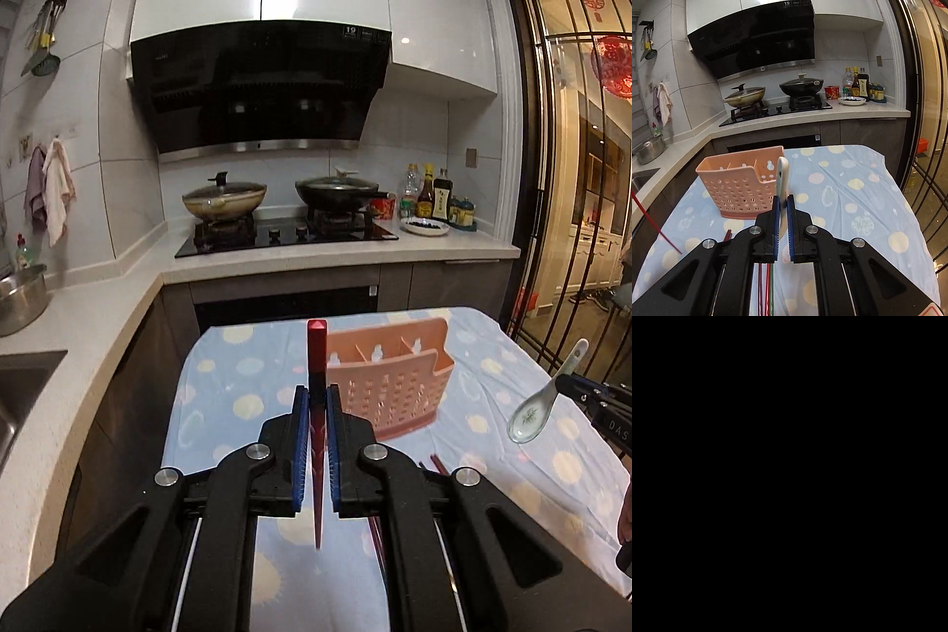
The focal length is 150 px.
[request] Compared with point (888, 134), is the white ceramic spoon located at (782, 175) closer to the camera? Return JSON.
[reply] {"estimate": true}
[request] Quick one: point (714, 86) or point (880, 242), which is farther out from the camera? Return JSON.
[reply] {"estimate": "point (714, 86)"}
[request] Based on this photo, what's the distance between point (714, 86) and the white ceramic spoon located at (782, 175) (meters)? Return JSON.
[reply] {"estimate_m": 1.420}
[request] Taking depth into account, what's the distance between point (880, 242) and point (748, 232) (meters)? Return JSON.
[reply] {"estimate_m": 0.283}
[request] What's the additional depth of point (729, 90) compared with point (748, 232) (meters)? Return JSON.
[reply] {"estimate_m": 1.199}
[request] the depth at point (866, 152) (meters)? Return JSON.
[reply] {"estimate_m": 0.512}
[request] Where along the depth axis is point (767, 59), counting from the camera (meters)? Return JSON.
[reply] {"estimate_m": 1.054}
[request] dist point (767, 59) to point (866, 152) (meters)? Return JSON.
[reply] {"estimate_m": 1.076}
